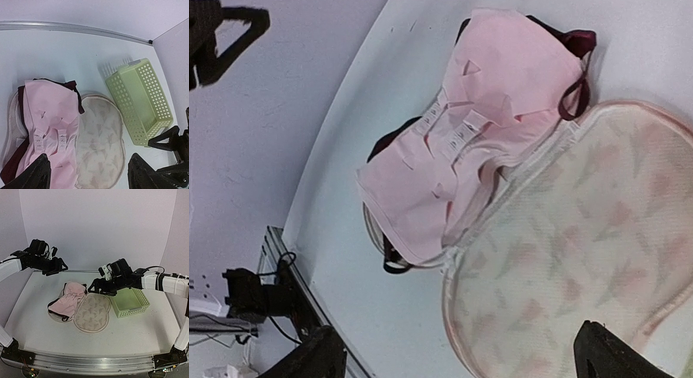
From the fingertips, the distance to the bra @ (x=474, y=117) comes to 8 inches.
